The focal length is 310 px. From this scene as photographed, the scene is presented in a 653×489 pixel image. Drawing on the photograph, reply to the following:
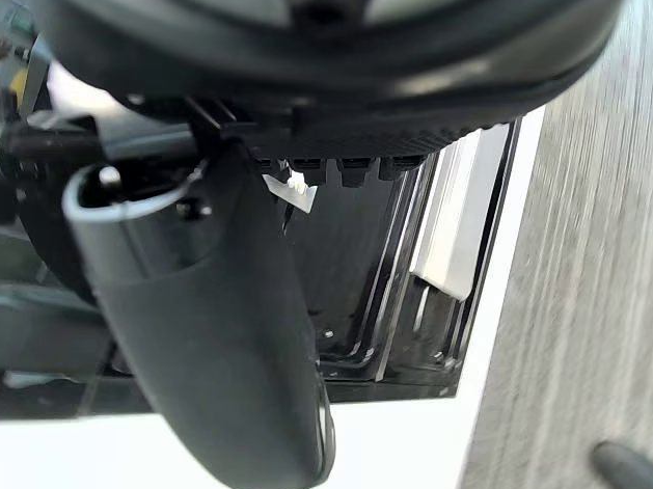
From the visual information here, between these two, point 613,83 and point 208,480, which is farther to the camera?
point 613,83

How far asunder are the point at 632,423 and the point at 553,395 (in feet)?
0.333

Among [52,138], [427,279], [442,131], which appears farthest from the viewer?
[427,279]

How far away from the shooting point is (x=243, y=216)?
0.177 ft

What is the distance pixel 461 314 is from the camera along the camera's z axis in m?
0.463

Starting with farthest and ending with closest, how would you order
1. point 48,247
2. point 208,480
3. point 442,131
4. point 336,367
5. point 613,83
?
point 613,83 > point 336,367 > point 208,480 > point 48,247 > point 442,131

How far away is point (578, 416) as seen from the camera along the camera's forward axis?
1.551 feet

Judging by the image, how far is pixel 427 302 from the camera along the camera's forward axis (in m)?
0.385

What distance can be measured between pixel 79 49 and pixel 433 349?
0.443 meters

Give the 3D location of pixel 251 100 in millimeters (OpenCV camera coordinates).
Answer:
(-11, -21, 47)

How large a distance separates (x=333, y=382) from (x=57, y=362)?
0.672 feet

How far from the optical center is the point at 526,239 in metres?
0.606

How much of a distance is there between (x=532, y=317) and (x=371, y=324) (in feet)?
1.351

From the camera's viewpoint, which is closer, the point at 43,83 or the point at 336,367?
the point at 43,83

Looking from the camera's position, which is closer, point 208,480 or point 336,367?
point 208,480

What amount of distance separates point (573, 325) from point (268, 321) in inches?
25.10

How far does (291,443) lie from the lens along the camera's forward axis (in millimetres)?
74

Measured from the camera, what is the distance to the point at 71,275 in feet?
0.493

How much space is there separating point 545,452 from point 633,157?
1.734ft

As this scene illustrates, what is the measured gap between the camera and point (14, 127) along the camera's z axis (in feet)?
0.453

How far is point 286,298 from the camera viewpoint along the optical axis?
64 millimetres

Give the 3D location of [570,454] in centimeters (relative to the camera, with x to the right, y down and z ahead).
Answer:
(37.5, 32.3, 46.3)

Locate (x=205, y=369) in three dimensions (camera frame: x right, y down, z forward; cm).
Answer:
(-2.4, 2.4, 6.1)
